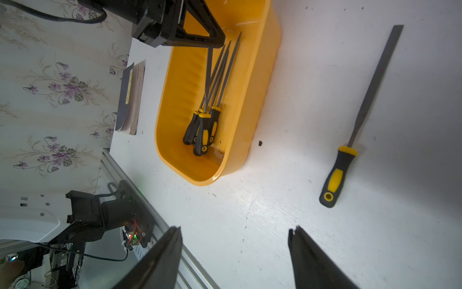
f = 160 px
- Find the gripper displacement, left-right and up-down in the camera view, that aligns it with the box at [253, 87]. Use a full sentence.
- In its own frame, the gripper should go toward the box at [253, 87] by 2.3 centimetres to the right and 5.9 centimetres up.
- Distance from the jaw tips to the box at [253, 87] along the approach axis? Use a full sentence.
- Projected onto the approach axis, the distance from the fingertips to the box at [253, 87] comes to 12.6 centimetres.
